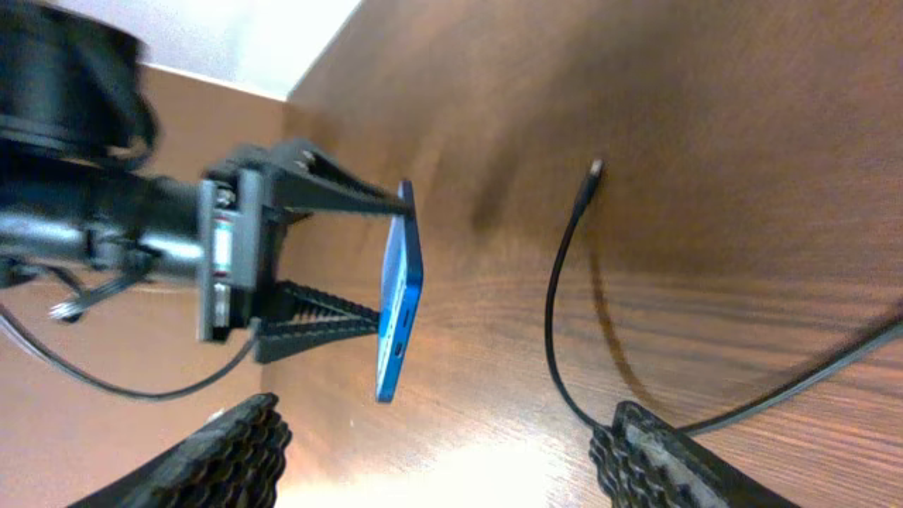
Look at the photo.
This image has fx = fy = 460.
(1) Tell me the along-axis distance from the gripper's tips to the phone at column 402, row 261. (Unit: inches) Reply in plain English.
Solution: Only counting the approach direction, the phone at column 402, row 261 is forward of the fingertip plane by 5.4in.
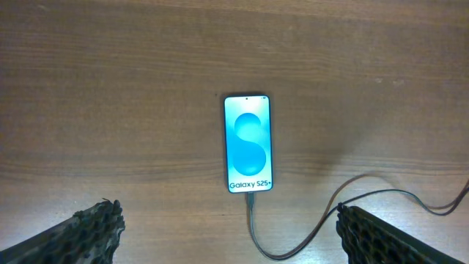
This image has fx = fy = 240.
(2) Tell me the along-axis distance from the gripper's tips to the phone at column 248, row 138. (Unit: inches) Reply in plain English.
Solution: Only counting the approach direction, the phone at column 248, row 138 is forward of the fingertip plane by 10.8in.
